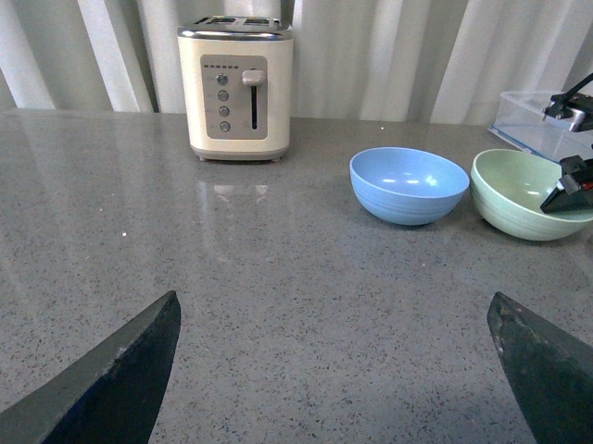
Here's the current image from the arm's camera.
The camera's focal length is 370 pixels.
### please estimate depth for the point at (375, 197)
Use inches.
About 15.5 inches.

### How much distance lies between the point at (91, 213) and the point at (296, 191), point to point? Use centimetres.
About 25.0 centimetres.

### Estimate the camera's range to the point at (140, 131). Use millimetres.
About 672 millimetres.

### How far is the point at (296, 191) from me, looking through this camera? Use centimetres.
About 49.3 centimetres.

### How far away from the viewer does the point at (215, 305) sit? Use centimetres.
About 31.3 centimetres.

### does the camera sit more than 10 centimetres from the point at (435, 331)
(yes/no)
Yes.

